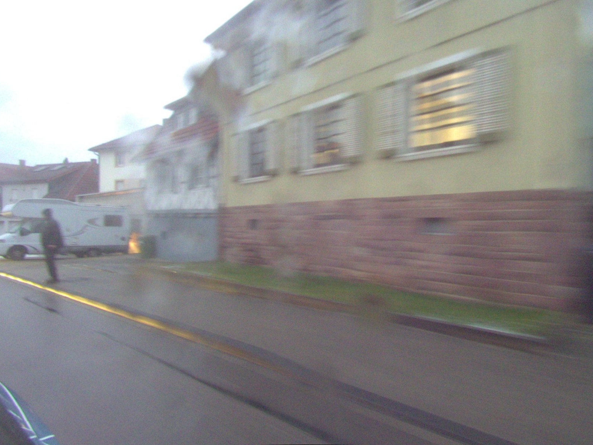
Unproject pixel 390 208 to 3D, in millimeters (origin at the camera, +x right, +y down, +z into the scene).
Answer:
(1953, -278, 7581)

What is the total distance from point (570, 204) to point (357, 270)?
13.8 feet

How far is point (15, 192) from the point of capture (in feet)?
145

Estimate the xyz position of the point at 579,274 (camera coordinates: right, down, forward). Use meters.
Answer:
(4.12, 0.74, 5.23)

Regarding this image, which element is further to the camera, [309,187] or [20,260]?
[20,260]

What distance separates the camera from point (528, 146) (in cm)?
570

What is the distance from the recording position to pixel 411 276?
7186 millimetres

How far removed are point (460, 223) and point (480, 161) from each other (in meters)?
1.09

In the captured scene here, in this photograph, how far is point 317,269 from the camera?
9.22m

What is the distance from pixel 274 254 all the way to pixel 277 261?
179 centimetres

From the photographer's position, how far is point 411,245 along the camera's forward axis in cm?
719

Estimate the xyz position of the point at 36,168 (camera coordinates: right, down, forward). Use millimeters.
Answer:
(-33830, -6828, 49384)

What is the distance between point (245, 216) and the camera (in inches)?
462

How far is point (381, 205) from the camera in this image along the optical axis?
775 centimetres

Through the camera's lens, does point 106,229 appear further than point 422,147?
Yes

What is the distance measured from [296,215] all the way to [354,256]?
2200mm

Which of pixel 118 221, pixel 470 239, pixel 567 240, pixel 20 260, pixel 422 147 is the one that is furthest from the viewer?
pixel 118 221

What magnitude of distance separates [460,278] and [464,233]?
780 mm

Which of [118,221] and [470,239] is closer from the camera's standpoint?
[470,239]

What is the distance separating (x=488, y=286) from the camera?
19.9 ft

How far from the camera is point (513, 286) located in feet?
19.0

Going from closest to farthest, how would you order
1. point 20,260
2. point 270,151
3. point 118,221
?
point 270,151 < point 20,260 < point 118,221

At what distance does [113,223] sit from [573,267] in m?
21.1
